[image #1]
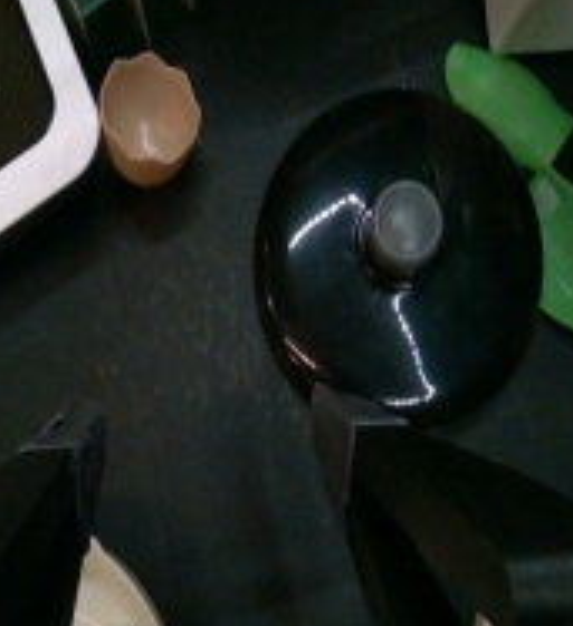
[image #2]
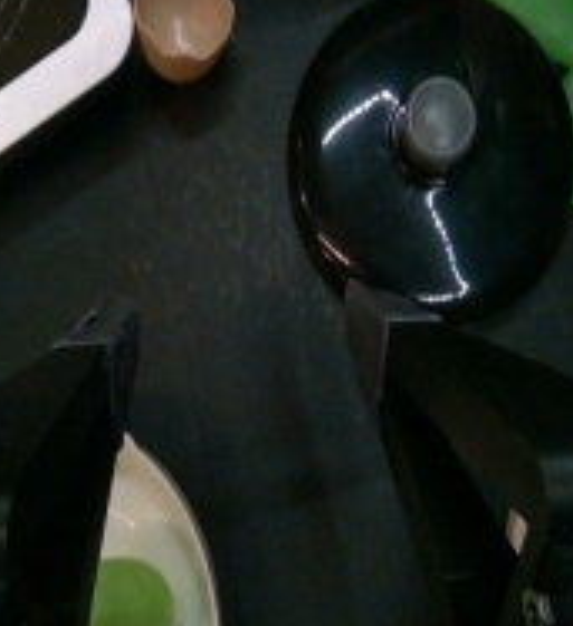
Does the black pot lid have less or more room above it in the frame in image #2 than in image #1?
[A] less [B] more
A
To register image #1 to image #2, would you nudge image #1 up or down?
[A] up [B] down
A
